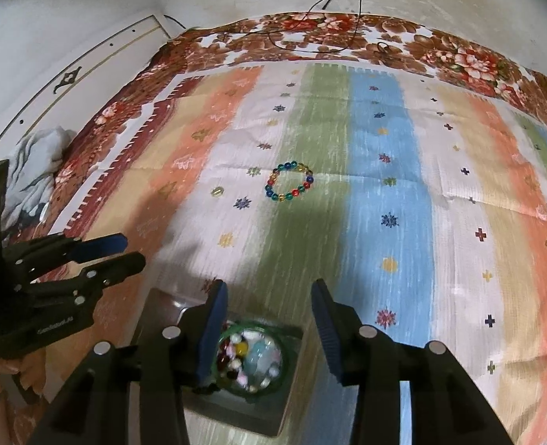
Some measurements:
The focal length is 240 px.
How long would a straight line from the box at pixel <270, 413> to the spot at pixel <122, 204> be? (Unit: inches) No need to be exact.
My estimate is 15 inches.
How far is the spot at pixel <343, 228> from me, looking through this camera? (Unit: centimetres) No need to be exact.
Looks like 28 centimetres.
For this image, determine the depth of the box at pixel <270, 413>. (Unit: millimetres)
177 millimetres from the camera.
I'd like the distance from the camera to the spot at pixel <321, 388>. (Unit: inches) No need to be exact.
It's roughly 7 inches from the lens.
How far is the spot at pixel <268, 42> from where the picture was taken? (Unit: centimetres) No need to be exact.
Maybe 65 centimetres.
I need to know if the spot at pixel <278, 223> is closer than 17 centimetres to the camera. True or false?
false
